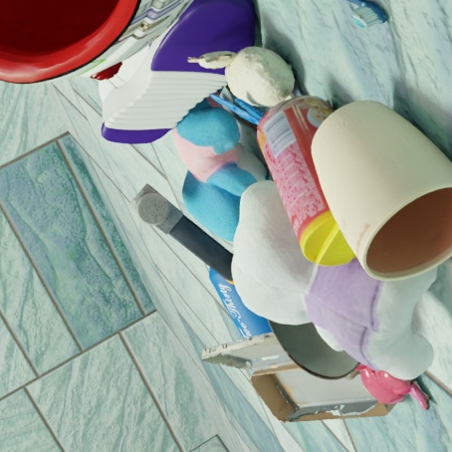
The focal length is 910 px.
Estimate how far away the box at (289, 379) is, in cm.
102.3
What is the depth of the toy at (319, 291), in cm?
76.6
